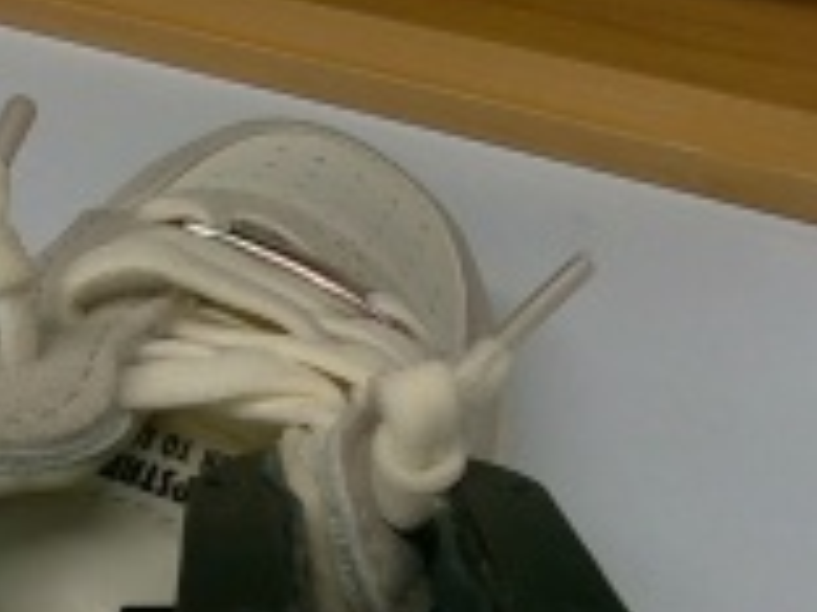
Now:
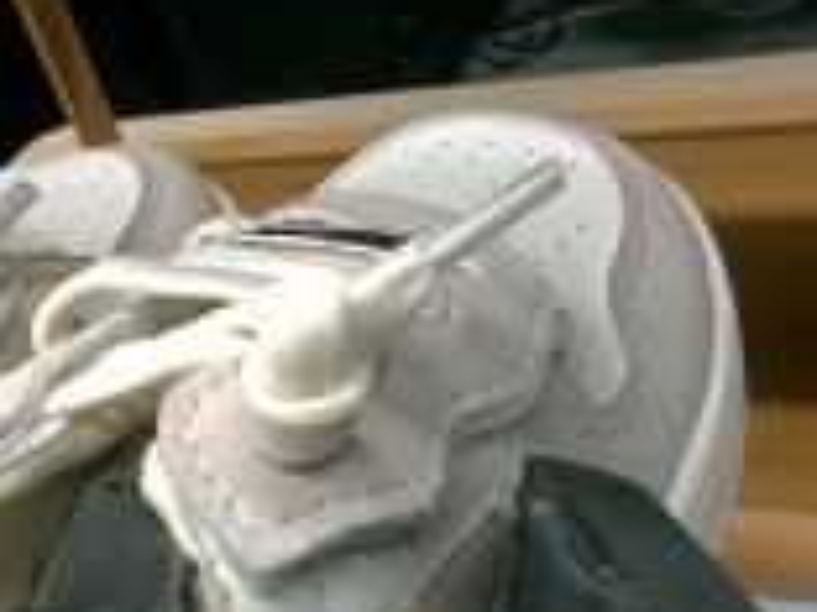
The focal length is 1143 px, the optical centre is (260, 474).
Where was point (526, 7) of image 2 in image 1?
out of view
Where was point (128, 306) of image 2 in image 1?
moved
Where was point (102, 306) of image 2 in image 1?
moved
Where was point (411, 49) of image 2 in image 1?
out of view
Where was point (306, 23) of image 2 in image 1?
out of view
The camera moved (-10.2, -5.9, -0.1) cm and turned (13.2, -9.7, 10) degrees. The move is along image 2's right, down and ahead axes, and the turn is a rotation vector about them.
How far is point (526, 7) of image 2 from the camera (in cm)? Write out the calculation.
In image 1: out of view, so can't triangulate
Depth ≈ 199.8 cm
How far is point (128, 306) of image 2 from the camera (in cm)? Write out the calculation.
In image 1: it moved, so can't triangulate
Depth ≈ 12.6 cm
